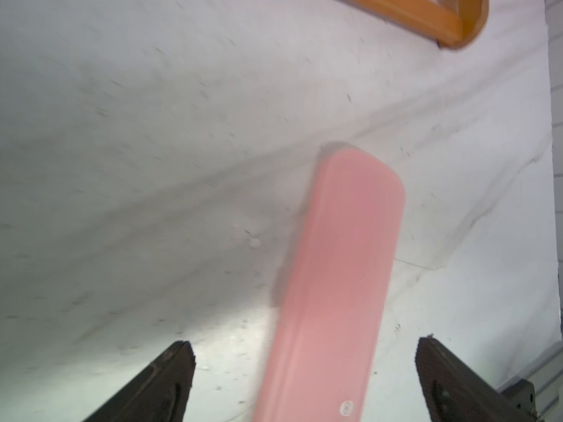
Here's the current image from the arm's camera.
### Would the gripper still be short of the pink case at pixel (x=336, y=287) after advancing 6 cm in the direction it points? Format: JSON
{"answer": true}

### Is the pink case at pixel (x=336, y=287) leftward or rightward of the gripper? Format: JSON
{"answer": "right"}

